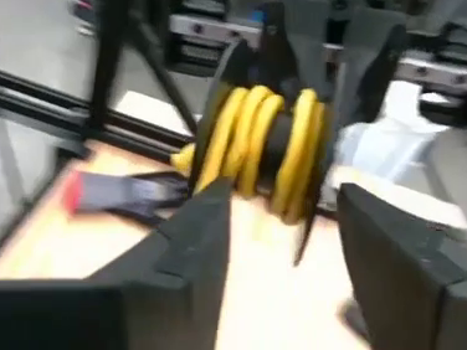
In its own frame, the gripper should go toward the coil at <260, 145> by 0.7cm left and 1.1cm up.
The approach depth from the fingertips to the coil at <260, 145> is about 1.0cm.
